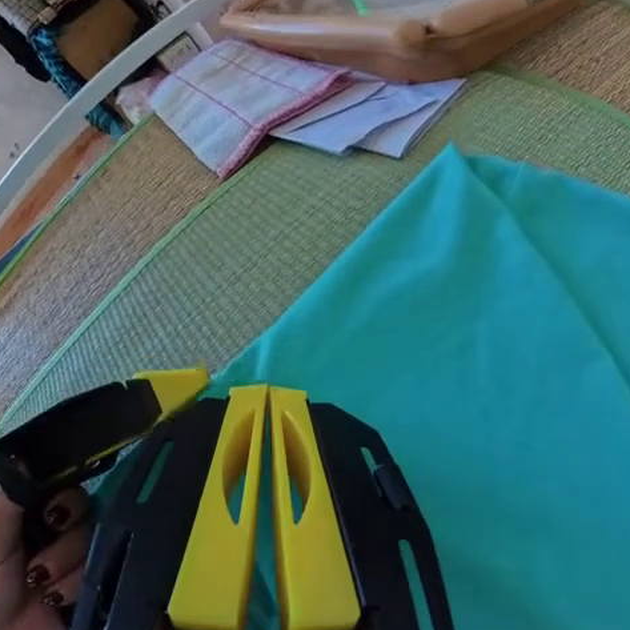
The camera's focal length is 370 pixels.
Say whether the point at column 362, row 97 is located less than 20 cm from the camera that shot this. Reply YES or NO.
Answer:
NO
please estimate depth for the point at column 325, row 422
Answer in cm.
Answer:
approximately 10.0 cm
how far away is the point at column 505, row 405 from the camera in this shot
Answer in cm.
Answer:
approximately 19.0 cm
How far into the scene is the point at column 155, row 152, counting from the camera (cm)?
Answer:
approximately 50.4 cm
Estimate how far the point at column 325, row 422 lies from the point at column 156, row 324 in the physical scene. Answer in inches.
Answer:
approximately 10.9 in
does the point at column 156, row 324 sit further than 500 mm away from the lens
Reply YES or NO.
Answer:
NO
